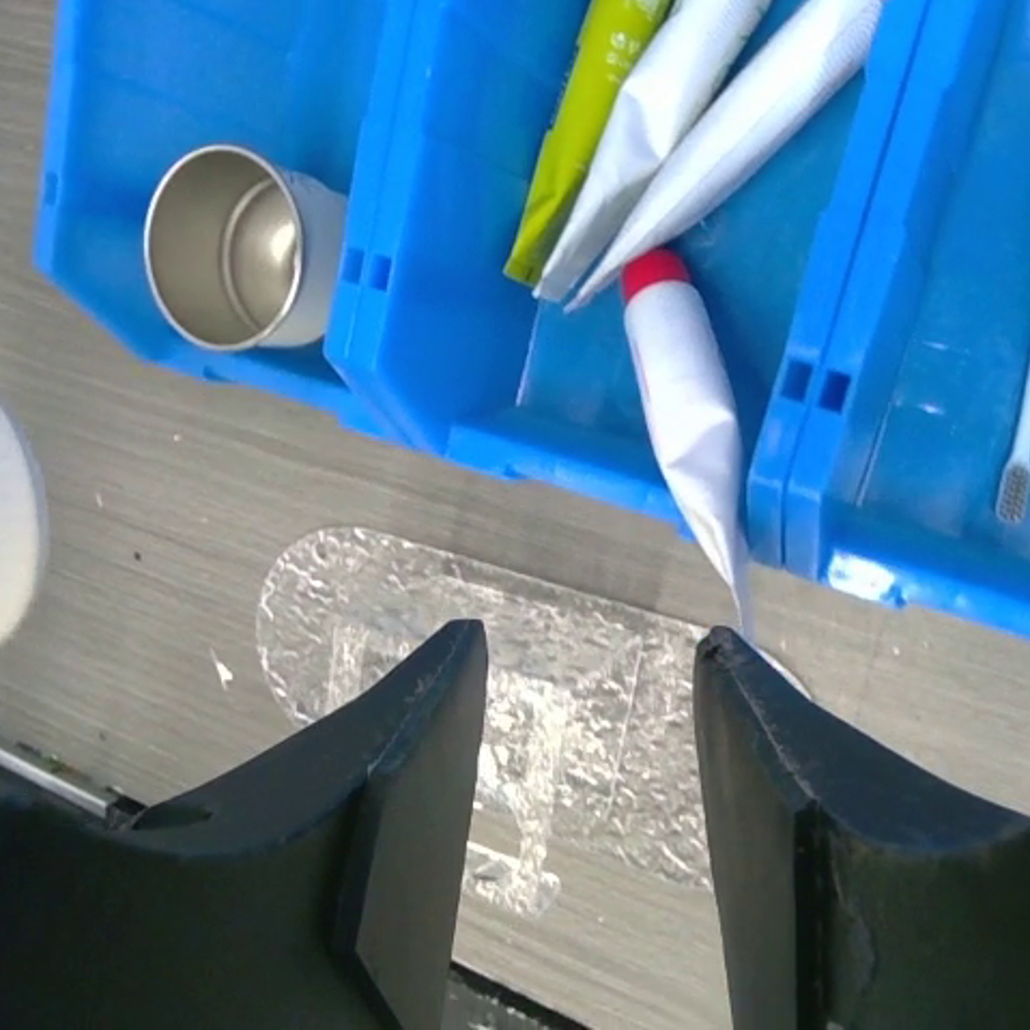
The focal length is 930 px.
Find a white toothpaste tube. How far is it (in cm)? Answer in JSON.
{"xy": [691, 52], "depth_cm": 33.6}
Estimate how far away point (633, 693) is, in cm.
41.3
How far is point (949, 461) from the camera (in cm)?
35.2
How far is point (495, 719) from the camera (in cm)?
43.9
